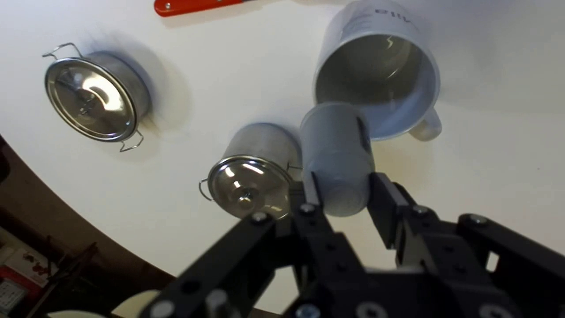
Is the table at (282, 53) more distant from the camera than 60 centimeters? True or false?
False
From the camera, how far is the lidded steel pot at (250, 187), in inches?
12.8
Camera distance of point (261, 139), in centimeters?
33.7
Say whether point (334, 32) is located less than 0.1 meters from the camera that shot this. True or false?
False
